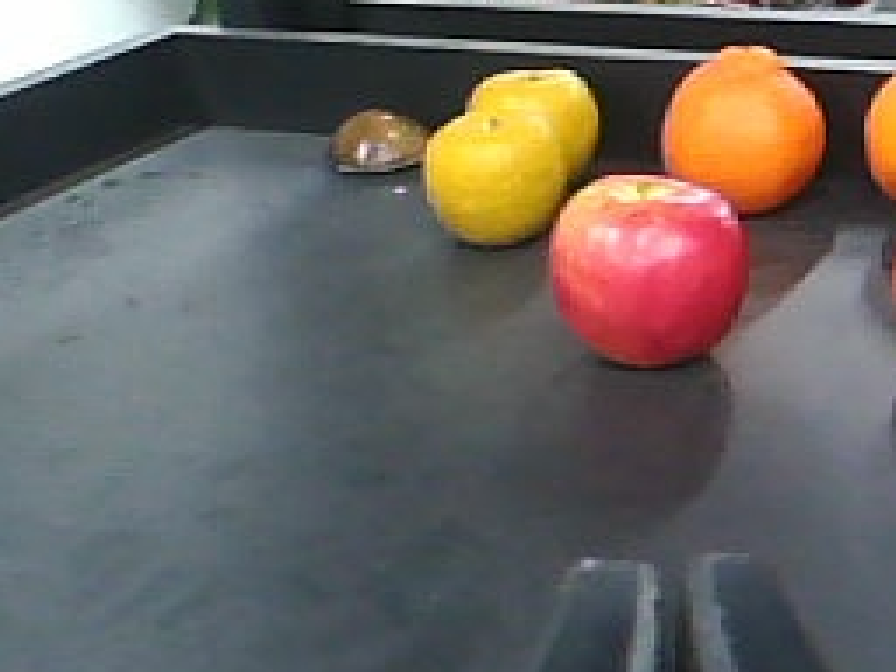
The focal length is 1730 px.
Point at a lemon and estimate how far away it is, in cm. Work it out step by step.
Location: (491, 162)
Edge pixels: (425, 176), (565, 176)
Size in the image = 565 - 425 = 140 px
Physical size ≈ 7.9 cm
Distance from the camera = focal length * physical size / size in the image = 1730 * 7.9 / 140 = 97.6 cm
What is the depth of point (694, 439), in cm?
75.0
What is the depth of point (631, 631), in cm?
10.5
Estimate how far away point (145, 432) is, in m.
0.789
